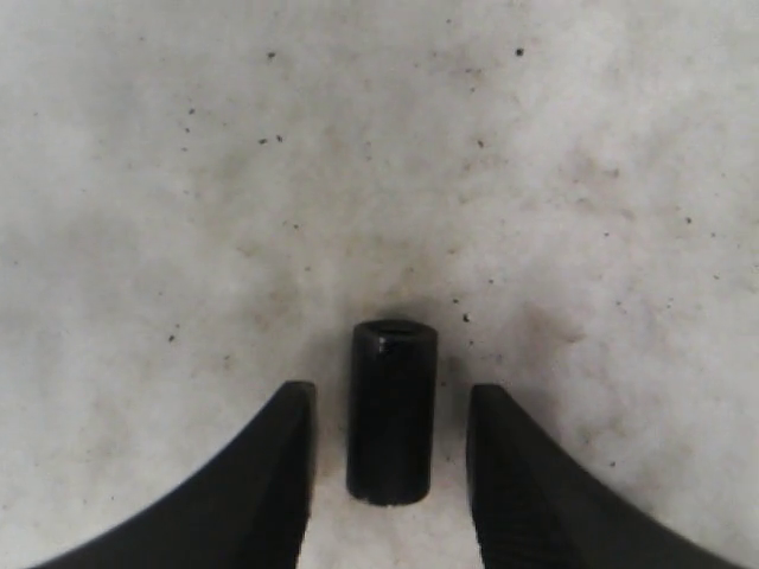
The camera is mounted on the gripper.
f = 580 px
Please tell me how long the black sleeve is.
The longest measurement of the black sleeve is around 38 mm.
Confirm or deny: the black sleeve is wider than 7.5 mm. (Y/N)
Y
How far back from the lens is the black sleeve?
From where the picture was taken, the black sleeve is about 120 mm away.
